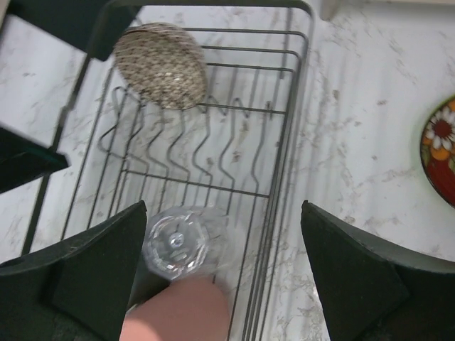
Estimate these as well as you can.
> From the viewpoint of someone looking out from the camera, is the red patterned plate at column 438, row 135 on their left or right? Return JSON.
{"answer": "right"}
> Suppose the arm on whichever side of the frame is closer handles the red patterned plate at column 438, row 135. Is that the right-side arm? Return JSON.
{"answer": "yes"}
